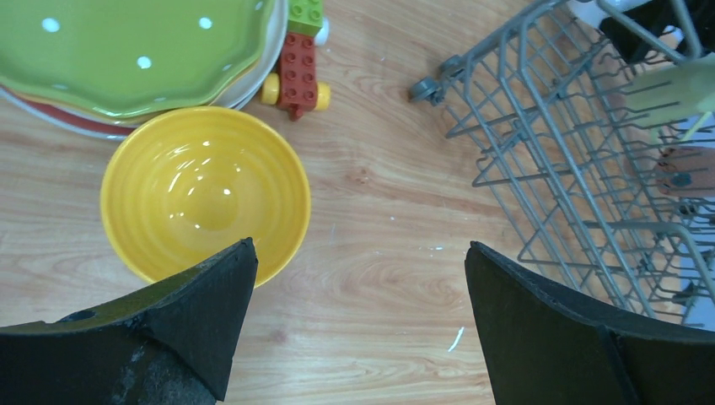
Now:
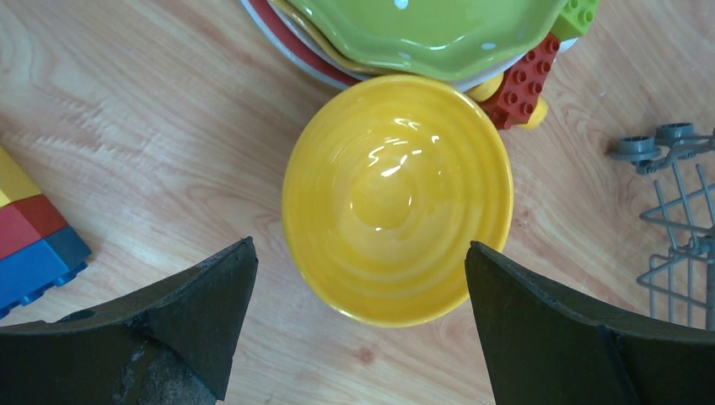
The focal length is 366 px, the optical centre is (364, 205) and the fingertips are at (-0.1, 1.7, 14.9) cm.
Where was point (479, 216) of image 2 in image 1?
[289, 191]
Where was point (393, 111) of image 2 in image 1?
[177, 140]
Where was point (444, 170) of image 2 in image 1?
[253, 167]
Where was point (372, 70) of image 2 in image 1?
[141, 118]
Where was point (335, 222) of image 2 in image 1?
[172, 238]
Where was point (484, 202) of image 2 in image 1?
[289, 181]
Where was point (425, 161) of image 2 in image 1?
[232, 166]
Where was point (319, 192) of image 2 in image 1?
[146, 219]
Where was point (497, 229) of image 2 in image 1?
[302, 196]
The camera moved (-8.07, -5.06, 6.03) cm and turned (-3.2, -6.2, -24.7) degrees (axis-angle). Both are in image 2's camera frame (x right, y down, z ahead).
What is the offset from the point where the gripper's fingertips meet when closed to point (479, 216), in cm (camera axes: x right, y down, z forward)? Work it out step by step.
In image 1: (289, 191)
Lens distortion: small
Without the rotation = (289, 191) rotated by (3.2, 6.2, 24.7) degrees = (345, 150)
Parallax in x = 345 - 479 = -134 px
Pixels from centre = 345 - 364 = -19 px
Depth = (focal length * move right - pixels from centre * move ahead) / parallax = (366 * (-8.07) - (-19) * 6.03) / (-134) = (-2953.62 - (-114.57)) / (-134) = -2839.05 / (-134) = 21.2 cm
Right of the camera = (x - centre x) * depth / focal length = (479 - 364) * 21.2 / 366 = 6.7 cm
Down from the camera = (y - centre y) * depth / focal length = (216 - 205) * 21.2 / 366 = 0.6 cm
Offset = (right, down, depth) - fingertips = (6.7, 0.6, 21.2) - (-0.1, 1.7, 14.9) = (6.8, -1.1, 6.3) cm
Between the fingers? no
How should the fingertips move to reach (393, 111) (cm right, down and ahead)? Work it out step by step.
In image 1: (177, 140)
Lens distortion: small
Without the rotation = (177, 140) rotated by (3.2, 6.2, 24.7) degrees = (267, 60)
Parallax in x = 267 - 393 = -126 px
Pixels from centre = 267 - 364 = -97 px
Depth = (focal length * move right - pixels from centre * move ahead) / parallax = (366 * (-8.07) - (-97) * 6.03) / (-126) = (-2953.62 - (-584.91)) / (-126) = -2368.71 / (-126) = 18.8 cm
Right of the camera = (x - centre x) * depth / focal length = (393 - 364) * 18.8 / 366 = 1.5 cm
Down from the camera = (y - centre y) * depth / focal length = (111 - 205) * 18.8 / 366 = -4.8 cm
Offset = (right, down, depth) - fingertips = (1.5, -4.8, 18.8) - (-0.1, 1.7, 14.9) = (1.6, -6.5, 3.9) cm
Between the fingers? no
